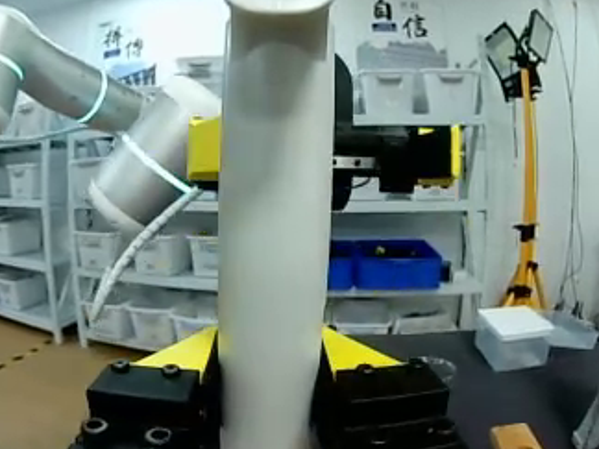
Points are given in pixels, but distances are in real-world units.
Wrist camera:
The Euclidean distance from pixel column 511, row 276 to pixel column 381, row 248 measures 1.0m.
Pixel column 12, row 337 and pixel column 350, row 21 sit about 3.2m from each other.
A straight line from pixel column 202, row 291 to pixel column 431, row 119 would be 1.7m long.
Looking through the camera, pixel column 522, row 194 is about 2.2m away.
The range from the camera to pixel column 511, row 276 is 2.3m.
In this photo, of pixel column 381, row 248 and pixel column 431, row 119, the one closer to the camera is pixel column 431, row 119.
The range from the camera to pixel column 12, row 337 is 2.1m.
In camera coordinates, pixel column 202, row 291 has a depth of 2.4m.
